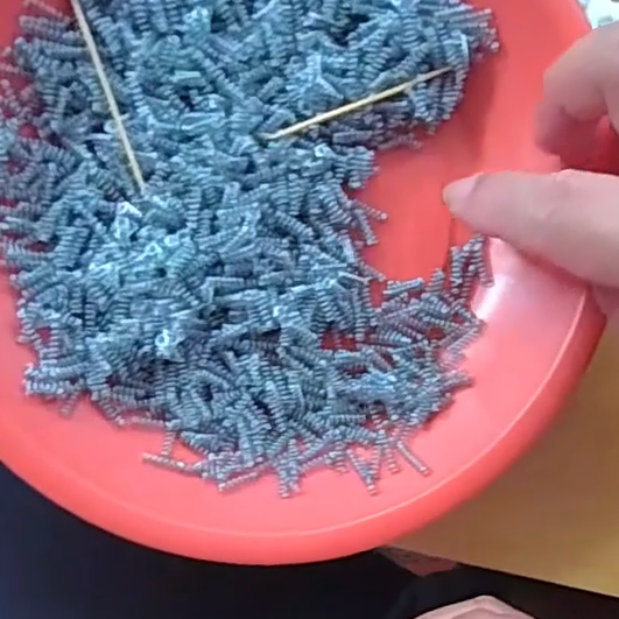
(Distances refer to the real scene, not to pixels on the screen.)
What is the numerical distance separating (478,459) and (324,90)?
0.375ft

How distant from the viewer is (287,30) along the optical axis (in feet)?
0.68

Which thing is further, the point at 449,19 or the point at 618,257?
the point at 449,19

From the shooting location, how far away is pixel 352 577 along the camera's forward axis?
0.31 metres

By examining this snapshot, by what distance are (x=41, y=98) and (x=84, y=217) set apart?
33 mm

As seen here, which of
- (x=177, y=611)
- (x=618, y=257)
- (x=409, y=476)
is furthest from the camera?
(x=177, y=611)

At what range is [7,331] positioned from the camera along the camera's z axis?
0.20m

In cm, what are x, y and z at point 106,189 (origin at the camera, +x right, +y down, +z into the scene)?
(-5.6, -3.2, 20.6)

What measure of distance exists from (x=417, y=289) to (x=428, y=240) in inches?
0.63

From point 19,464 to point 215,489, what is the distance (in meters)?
0.05

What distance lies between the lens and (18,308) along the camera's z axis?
0.20 meters

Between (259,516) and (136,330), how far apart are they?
0.06 metres

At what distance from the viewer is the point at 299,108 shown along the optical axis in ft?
0.68

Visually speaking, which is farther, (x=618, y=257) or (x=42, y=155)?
(x=42, y=155)

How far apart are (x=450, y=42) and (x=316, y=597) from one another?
232mm

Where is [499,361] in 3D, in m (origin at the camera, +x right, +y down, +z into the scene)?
(0.057, 0.017, 0.202)

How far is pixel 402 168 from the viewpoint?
8.50 inches

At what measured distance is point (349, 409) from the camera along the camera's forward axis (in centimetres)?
20.6

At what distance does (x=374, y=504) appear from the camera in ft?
0.63

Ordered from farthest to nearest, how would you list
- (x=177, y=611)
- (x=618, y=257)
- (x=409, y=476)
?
(x=177, y=611) > (x=409, y=476) > (x=618, y=257)

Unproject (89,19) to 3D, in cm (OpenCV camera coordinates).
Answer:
(-5.9, -7.6, 20.4)

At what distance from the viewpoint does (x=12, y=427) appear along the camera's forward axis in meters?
0.19

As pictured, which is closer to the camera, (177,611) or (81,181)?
(81,181)
